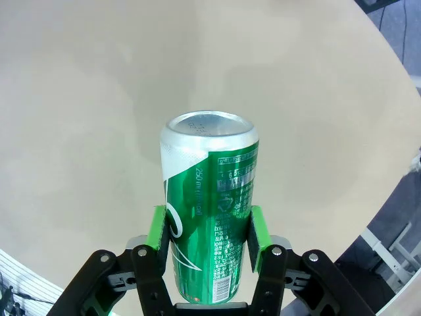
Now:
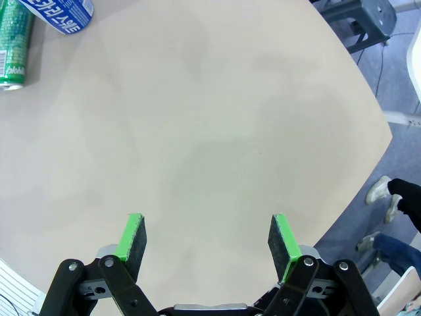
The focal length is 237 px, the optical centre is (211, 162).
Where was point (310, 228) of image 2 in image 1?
[352, 226]
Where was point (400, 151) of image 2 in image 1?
out of view
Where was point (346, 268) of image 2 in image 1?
on the gripper
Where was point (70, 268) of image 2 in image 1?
on the gripper
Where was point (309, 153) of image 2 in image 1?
[351, 157]
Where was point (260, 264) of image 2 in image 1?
hidden
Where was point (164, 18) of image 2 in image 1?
[179, 36]
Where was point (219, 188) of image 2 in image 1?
[264, 206]
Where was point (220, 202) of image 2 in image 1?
[266, 218]
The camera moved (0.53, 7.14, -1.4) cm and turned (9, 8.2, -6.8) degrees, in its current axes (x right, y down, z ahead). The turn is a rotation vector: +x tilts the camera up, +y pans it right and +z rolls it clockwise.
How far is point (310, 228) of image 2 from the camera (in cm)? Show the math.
Match in image 1: (352, 226)
Lens distortion: too large to triangulate
Estimated depth ≈ 34.2 cm
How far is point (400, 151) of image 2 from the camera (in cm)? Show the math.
Match in image 1: out of view, so can't triangulate
Estimated depth ≈ 150.1 cm
